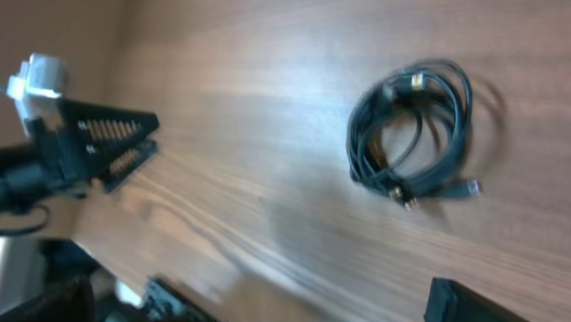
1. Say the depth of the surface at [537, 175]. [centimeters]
32.4 centimeters
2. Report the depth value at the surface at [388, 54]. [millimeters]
428 millimeters
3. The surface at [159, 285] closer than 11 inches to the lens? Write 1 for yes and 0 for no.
0
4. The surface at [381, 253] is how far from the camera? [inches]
15.6 inches
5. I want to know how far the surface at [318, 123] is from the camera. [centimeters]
47.4 centimeters
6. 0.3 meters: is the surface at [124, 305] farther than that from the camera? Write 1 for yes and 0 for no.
1
